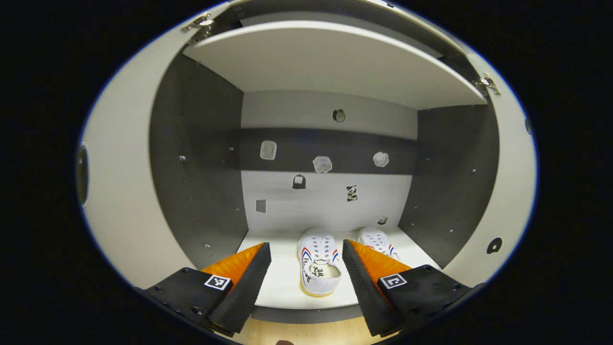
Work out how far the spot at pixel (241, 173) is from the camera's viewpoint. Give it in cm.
37.0 centimeters
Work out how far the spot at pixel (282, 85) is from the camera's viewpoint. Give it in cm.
28.1 centimeters
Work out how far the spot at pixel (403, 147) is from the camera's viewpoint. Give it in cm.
36.6 centimeters
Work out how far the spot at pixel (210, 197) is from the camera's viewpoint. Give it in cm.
22.3 centimeters
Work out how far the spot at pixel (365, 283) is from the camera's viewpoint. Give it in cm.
7.1 centimeters
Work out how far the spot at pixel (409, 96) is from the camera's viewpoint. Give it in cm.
24.6 centimeters
